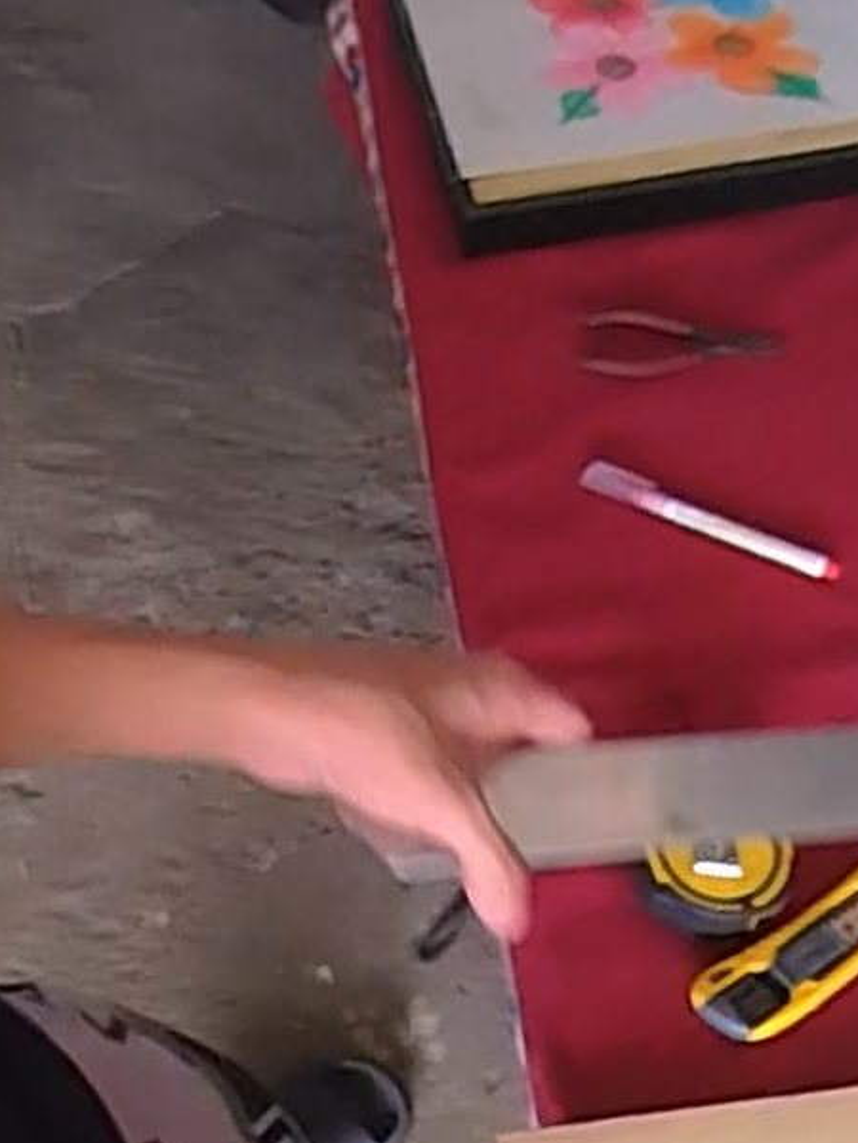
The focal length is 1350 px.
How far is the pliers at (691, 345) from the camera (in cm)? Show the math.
Edges: (579, 327), (777, 346)
Physical size parallel to the image plane ~ 11.5 cm
Size in the image = sqrt((777 - 579)**2 + (346 - 327)**2) = 199 px
Distance from the camera = focal length * physical size / size in the image = 1350 * 11.5 / 199 = 78.0 cm
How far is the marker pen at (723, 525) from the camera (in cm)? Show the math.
Edges: (582, 470), (839, 578)
Physical size parallel to the image plane ~ 14.8 cm
Size in the image = sqrt((839 - 582)**2 + (578 - 470)**2) = 279 px
Distance from the camera = focal length * physical size / size in the image = 1350 * 14.8 / 279 = 71.6 cm
